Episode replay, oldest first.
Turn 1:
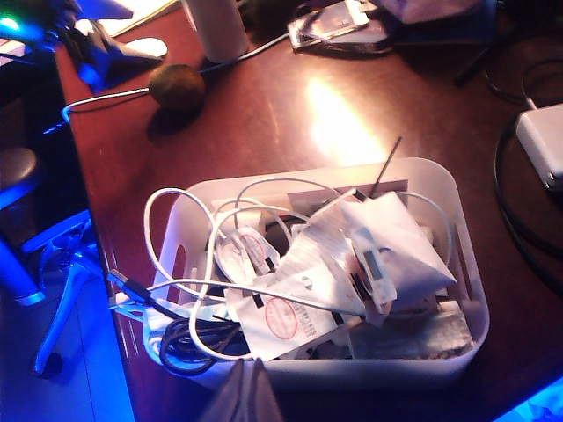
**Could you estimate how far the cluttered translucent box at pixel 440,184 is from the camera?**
The distance between the lens and the cluttered translucent box at pixel 440,184 is 11.9 inches.

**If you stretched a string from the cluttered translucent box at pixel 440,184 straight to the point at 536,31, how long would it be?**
The distance from the cluttered translucent box at pixel 440,184 to the point at 536,31 is 12.3 inches.

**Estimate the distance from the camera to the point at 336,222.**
The point at 336,222 appears at a camera distance of 11.5 inches.

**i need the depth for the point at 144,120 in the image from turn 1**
From the lens, the point at 144,120 in the image from turn 1 is about 21.3 inches away.

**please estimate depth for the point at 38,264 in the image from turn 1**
The z-distance from the camera to the point at 38,264 in the image from turn 1 is 34.7 inches.

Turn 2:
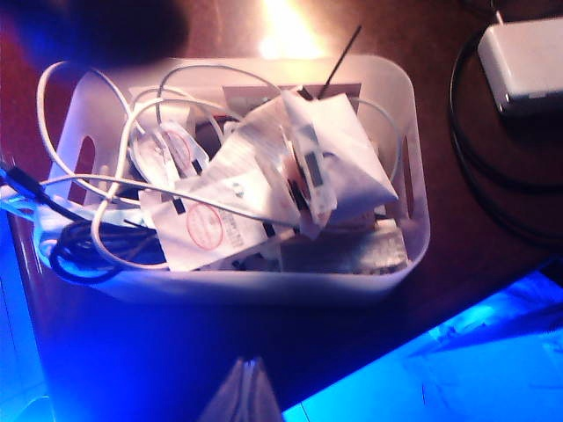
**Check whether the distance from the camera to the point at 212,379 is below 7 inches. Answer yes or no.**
no

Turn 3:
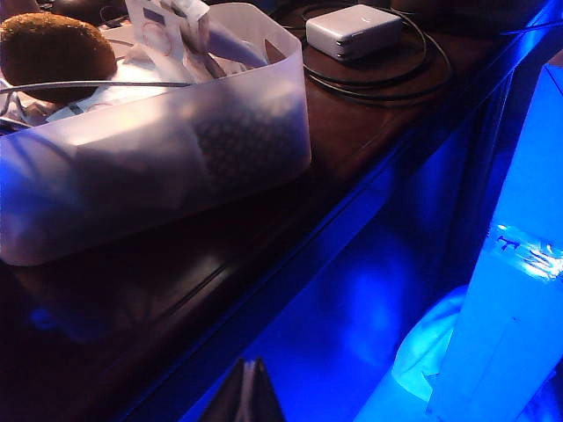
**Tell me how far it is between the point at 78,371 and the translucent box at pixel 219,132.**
The vector from the point at 78,371 to the translucent box at pixel 219,132 has a length of 5.7 inches.

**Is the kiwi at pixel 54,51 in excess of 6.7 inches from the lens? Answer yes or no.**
yes

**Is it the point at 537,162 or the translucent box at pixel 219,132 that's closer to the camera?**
Depth-wise, of the point at 537,162 and the translucent box at pixel 219,132, the nearer is the translucent box at pixel 219,132.

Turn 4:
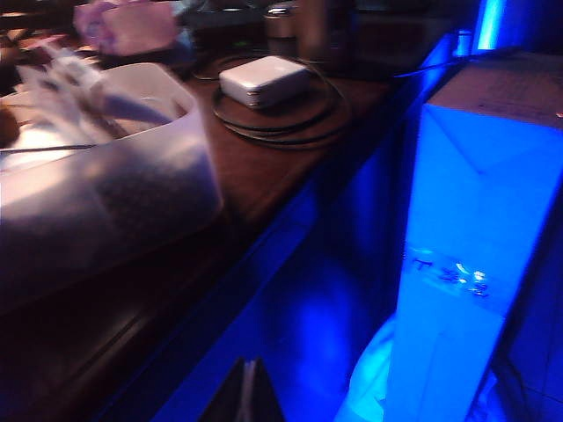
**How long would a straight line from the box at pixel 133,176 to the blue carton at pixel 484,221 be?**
The distance from the box at pixel 133,176 to the blue carton at pixel 484,221 is 11.8 inches.

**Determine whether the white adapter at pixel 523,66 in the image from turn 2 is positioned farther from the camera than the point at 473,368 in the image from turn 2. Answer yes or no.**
no

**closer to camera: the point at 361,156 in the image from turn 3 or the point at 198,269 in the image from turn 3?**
The nearer to the camera, of the point at 361,156 in the image from turn 3 and the point at 198,269 in the image from turn 3, is the point at 198,269 in the image from turn 3.

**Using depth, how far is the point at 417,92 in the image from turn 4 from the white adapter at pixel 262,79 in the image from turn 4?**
Measured point to point, the point at 417,92 in the image from turn 4 and the white adapter at pixel 262,79 in the image from turn 4 are 8.4 inches apart.

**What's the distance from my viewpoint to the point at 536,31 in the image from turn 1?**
The distance from the camera to the point at 536,31 in the image from turn 1 comes out to 18.5 inches.

